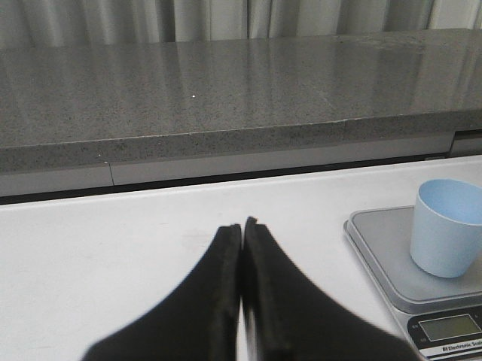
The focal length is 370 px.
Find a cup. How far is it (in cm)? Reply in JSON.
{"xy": [446, 244], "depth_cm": 37.0}
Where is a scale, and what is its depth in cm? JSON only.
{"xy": [437, 310], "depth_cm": 37.4}
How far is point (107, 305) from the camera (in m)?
0.408
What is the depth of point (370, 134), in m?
0.621
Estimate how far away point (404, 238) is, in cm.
44.3
